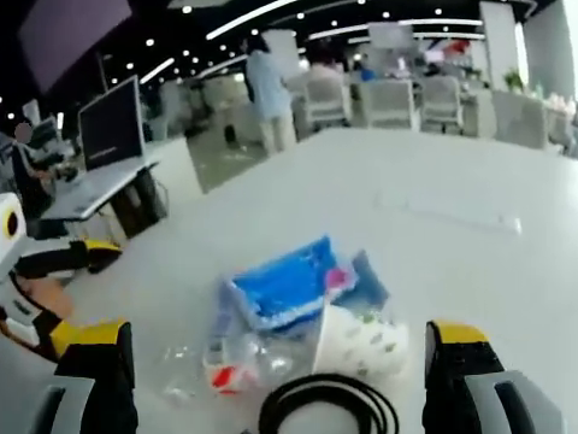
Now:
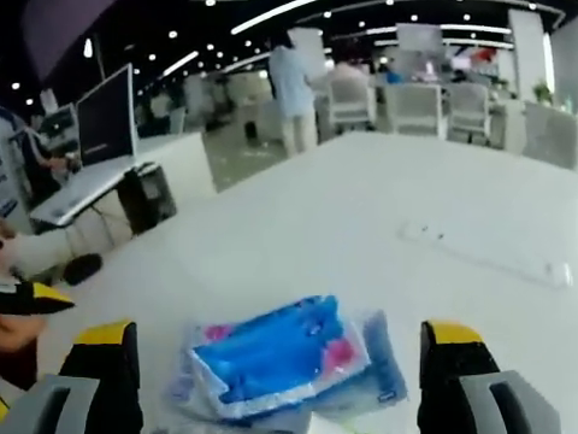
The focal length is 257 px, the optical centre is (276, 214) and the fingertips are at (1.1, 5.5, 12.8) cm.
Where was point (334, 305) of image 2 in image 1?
[328, 243]
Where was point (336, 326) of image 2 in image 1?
[330, 257]
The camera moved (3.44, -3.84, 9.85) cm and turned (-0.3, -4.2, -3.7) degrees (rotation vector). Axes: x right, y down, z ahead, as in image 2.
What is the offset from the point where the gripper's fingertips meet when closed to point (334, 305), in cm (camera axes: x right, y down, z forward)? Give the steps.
Match in image 1: (328, 243)
Lens distortion: too large to triangulate
Depth ~ 20.5 cm
Right of the camera ~ 4.9 cm
Down from the camera ~ 7.8 cm
From the fingertips = (right, down, depth) - fingertips = (4.9, 7.8, 20.5) - (1.1, 5.5, 12.8) = (3.8, 2.3, 7.7) cm
Is that point where the fingertips would close? no
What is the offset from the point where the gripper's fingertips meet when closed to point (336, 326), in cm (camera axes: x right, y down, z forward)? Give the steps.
Match in image 1: (330, 257)
Lens distortion: too large to triangulate
Depth ~ 20.6 cm
Right of the camera ~ 5.2 cm
Down from the camera ~ 9.8 cm
From the fingertips = (right, down, depth) - fingertips = (5.2, 9.8, 20.6) - (1.1, 5.5, 12.8) = (4.1, 4.3, 7.8) cm
Is that point where the fingertips would close? no
